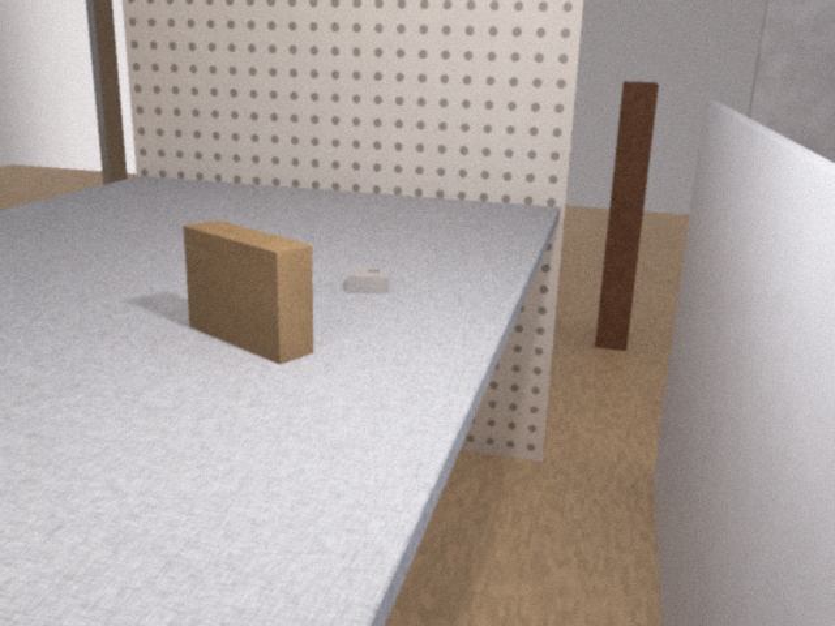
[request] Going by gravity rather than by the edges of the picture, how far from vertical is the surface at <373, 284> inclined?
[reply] 0 deg.
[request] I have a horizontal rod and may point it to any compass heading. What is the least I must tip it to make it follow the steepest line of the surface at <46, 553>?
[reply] 0 deg.
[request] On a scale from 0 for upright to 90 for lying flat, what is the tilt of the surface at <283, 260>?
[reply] 0 deg.
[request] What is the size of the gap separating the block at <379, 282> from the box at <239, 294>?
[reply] 19.5 centimetres.
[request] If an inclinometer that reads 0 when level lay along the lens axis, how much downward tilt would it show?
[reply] 18 deg.
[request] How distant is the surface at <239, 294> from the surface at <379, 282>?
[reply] 28.4 centimetres.
